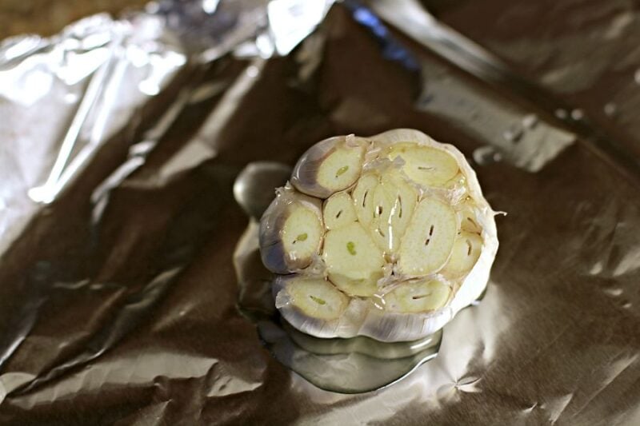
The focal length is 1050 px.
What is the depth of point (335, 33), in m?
0.304
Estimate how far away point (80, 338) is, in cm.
24.7
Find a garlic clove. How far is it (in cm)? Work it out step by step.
Location: (290, 232)
Opposite edges: (281, 272), (300, 193)
Apparent size = √((300 − 281)² + (272 − 193)²) = 81 px
True size ≈ 1.8 cm
Distance = focal length × true size ÷ apparent size = 1050 × 1.8 ÷ 81 = 23.3 cm
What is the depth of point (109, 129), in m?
0.285
